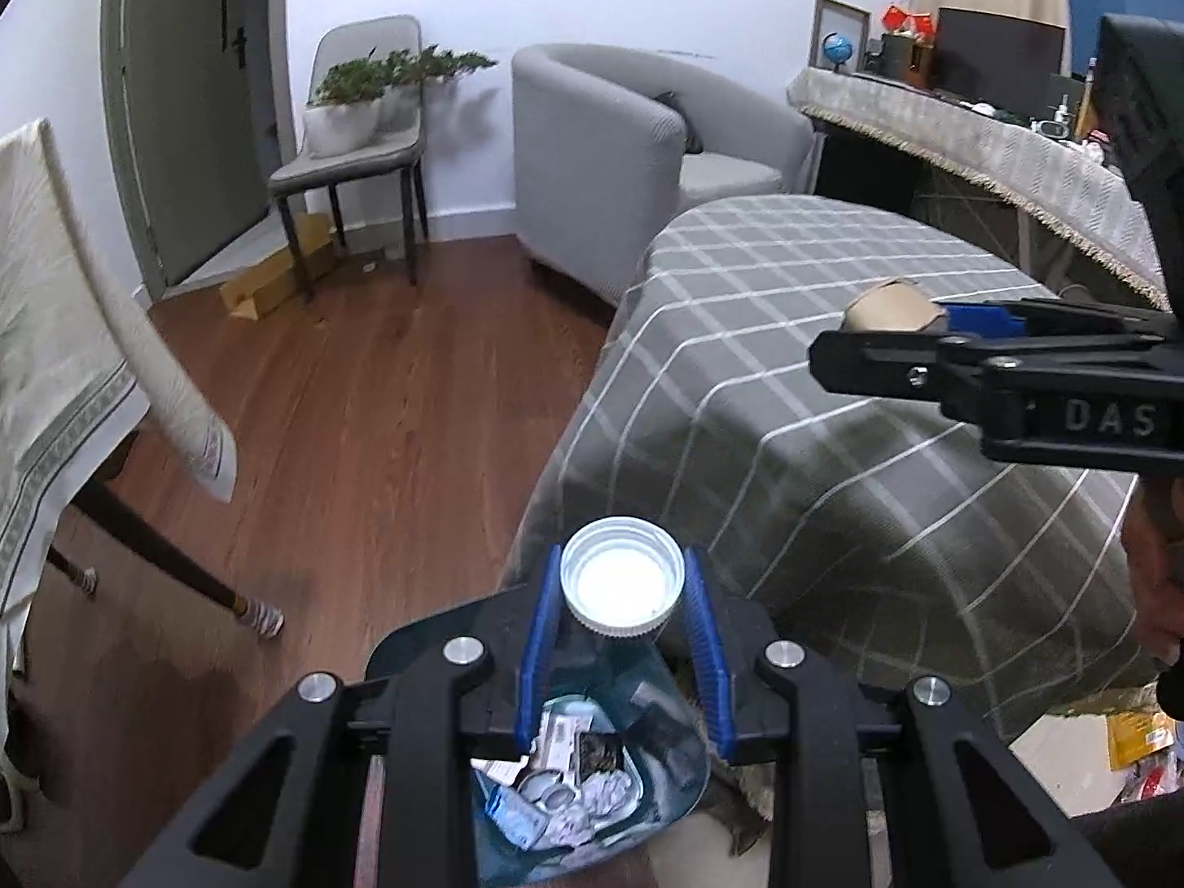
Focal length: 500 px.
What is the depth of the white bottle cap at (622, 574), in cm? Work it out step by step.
True size: about 3.2 cm
Opposite edges: (622, 516), (622, 638)
Size in pixels = 638 - 516 = 122 px
Depth = focal length * true size / size in pixels = 500 * 3.2 / 122 = 13.1 cm
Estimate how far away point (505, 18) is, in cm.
110.8
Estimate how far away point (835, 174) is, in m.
1.41
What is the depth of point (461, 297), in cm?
127.4
